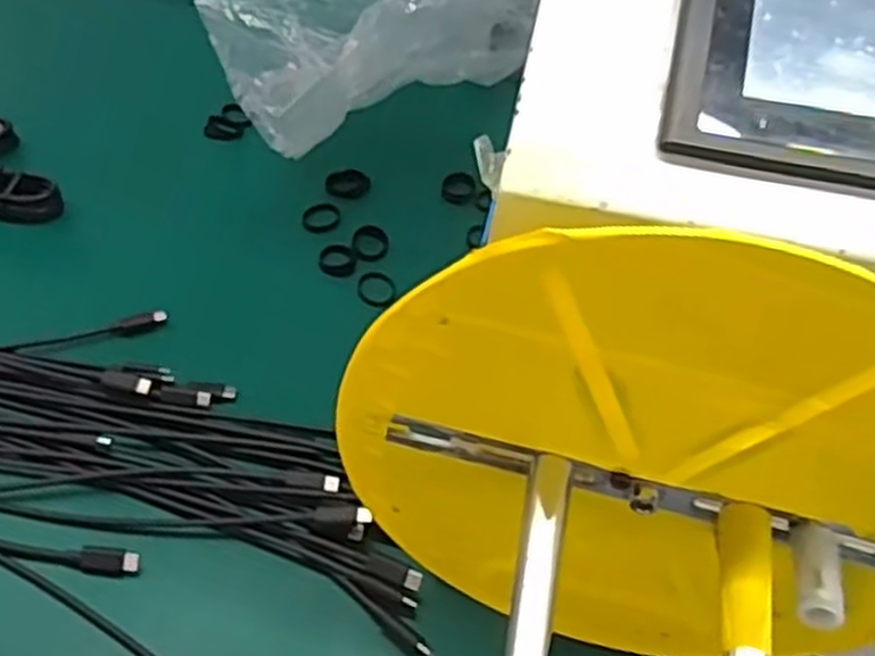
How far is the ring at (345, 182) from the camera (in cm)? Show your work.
Endpoints: (324, 184), (371, 184)
Actual size ≈ 3.4 cm
Size in pixels = 371 - 324 = 47 px
Focal length ≈ 900 px
Distance from the camera = focal length × actual size / size in pixels = 900 × 3.4 / 47 = 65.1 cm
